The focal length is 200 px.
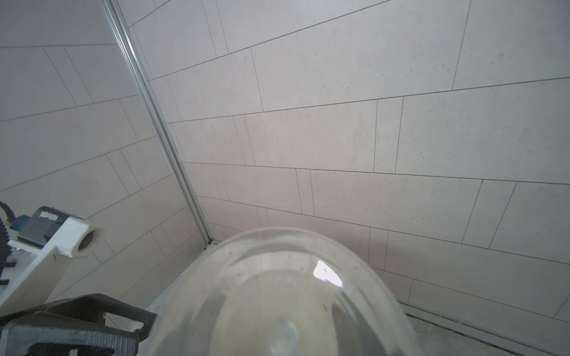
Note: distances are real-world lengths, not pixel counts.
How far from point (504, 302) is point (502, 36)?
0.457 meters

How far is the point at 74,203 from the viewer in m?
0.514

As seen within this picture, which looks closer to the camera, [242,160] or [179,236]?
[242,160]

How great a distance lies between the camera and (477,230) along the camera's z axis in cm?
36.6

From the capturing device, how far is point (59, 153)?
1.584 feet

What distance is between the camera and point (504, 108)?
0.910ft

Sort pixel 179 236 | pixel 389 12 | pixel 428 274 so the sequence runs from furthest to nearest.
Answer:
pixel 179 236, pixel 428 274, pixel 389 12

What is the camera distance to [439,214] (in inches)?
15.00

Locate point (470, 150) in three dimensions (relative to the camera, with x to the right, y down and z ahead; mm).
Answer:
(308, -56, 315)

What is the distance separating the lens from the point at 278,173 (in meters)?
0.516

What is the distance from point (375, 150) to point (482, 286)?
346 millimetres

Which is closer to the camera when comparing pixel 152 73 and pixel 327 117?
pixel 327 117

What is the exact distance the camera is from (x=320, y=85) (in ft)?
1.209

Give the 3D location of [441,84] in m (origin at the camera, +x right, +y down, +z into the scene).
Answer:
(0.242, -0.144, 0.293)

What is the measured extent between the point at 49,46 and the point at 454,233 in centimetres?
94.2

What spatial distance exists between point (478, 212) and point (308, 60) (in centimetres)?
39.2

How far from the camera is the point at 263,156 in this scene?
51.2 centimetres
